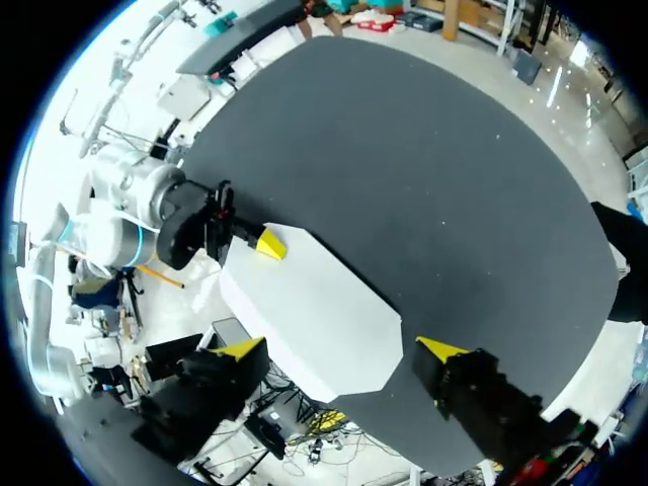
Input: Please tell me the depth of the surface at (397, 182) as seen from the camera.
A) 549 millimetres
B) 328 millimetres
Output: B)
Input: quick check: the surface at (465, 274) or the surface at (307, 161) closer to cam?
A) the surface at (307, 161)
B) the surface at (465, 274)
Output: B)
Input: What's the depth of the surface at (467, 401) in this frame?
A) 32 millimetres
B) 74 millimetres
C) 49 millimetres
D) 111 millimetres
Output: C)
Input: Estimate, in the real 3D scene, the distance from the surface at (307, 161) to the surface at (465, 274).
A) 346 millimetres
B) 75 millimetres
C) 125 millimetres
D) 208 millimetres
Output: A)
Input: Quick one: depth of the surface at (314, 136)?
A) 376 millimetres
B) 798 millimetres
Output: A)
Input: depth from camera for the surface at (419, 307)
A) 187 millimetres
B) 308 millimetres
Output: B)
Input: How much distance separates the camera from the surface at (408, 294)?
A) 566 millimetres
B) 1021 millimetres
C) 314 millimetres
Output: C)
